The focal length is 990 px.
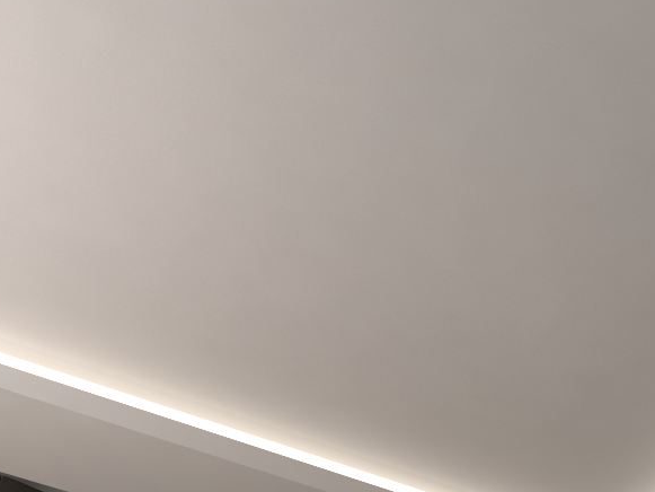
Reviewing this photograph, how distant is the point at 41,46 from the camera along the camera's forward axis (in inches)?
106

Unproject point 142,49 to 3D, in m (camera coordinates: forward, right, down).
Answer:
(2.64, -0.46, -0.50)

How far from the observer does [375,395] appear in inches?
138

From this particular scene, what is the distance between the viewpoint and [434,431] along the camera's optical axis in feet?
11.9

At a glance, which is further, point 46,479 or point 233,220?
point 46,479

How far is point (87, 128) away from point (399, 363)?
126 cm

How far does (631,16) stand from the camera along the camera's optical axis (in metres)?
2.32

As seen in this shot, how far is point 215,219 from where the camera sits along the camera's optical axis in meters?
3.03

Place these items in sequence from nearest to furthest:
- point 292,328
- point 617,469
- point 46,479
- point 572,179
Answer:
1. point 572,179
2. point 292,328
3. point 617,469
4. point 46,479

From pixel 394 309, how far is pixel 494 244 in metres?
0.44

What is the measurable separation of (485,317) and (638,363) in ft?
1.81

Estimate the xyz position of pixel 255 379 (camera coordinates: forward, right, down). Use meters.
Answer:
(3.55, -0.25, 0.47)

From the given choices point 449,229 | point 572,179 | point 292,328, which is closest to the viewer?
point 572,179

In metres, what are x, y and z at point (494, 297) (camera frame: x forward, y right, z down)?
(3.07, 0.52, 0.16)

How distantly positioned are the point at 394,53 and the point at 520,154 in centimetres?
45

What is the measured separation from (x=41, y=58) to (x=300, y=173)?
73 centimetres

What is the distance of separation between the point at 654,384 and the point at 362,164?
1.30 metres

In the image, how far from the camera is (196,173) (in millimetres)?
2911

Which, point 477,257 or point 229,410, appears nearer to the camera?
point 477,257

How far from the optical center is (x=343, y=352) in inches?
133

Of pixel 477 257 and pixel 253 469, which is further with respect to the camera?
pixel 253 469

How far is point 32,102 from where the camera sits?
283 centimetres

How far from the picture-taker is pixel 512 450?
3.63m
